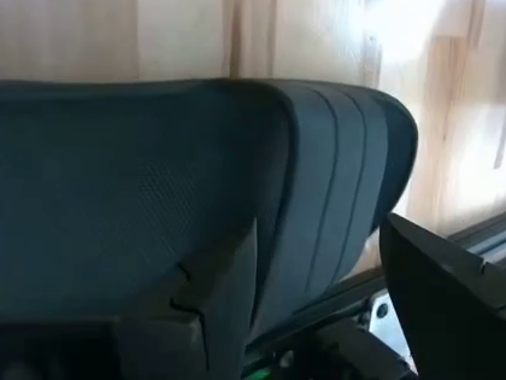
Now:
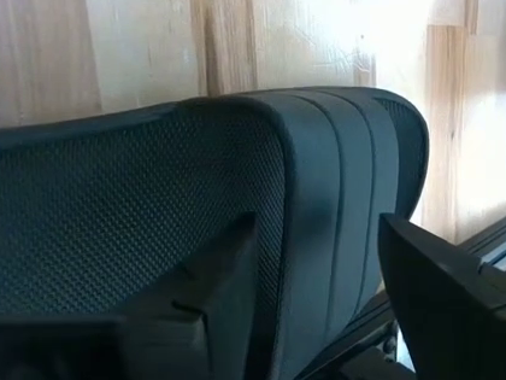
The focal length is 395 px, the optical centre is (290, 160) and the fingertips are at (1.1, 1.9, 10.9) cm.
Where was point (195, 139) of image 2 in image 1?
[215, 117]
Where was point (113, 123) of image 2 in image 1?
[146, 91]
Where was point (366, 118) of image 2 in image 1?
[364, 117]
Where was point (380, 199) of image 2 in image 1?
[364, 190]
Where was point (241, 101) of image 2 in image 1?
[262, 88]
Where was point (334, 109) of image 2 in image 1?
[338, 105]
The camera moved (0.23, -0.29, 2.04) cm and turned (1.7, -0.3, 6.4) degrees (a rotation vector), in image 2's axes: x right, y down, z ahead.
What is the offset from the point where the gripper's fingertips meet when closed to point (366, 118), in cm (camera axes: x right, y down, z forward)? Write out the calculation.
Same point in image 1: (364, 117)
Lens distortion: small
With the camera's turn undone = (364, 117) rotated by (-1.7, 0.3, -6.4) degrees = (361, 121)
Disparity in x = 361 - 366 = -5 px, too small to triangulate
Depth ~ 13.9 cm
Right of the camera = (x - centre x) * depth / focal length = (366 - 290) * 13.9 / 395 = 2.7 cm
Down from the camera = (y - centre y) * depth / focal length = (118 - 160) * 13.9 / 395 = -1.5 cm
Offset = (right, down, depth) - fingertips = (2.7, -1.5, 13.9) - (1.1, 1.9, 10.9) = (1.6, -3.4, 3.0) cm
If I closed now, would that point be between the fingertips? no
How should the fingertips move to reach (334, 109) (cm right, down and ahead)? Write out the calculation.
Same point in image 1: (338, 105)
Lens distortion: small
With the camera's turn undone = (338, 105) rotated by (-1.7, 0.3, -6.4) degrees = (334, 112)
Disparity in y = 112 - 109 = 3 px, too small to triangulate
Depth ~ 12.9 cm
Right of the camera = (x - centre x) * depth / focal length = (334 - 290) * 12.9 / 395 = 1.4 cm
Down from the camera = (y - centre y) * depth / focal length = (109 - 160) * 12.9 / 395 = -1.7 cm
Offset = (right, down, depth) - fingertips = (1.4, -1.7, 12.9) - (1.1, 1.9, 10.9) = (0.3, -3.6, 2.0) cm
If I closed now, would that point be between the fingertips? no
